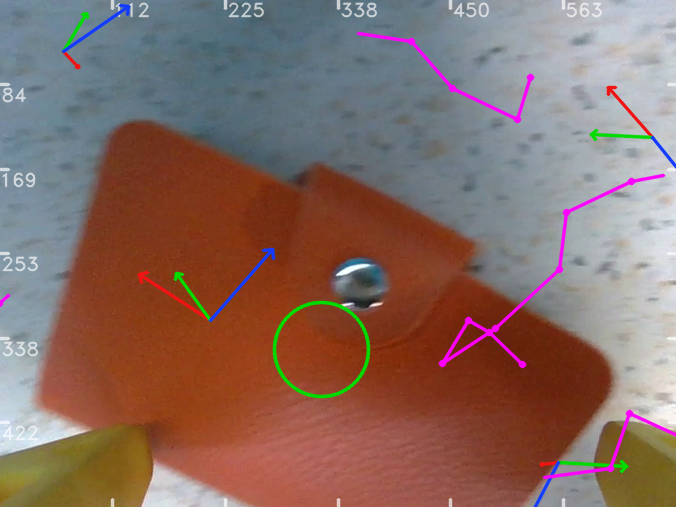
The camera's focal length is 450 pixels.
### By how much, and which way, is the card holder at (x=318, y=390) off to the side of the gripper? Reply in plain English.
0.012 metres left to line up with the card holder at (x=318, y=390).

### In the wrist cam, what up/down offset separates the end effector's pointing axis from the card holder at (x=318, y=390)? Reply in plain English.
I'd say 0.007 metres up.

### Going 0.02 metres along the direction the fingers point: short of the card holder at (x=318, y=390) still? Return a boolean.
false

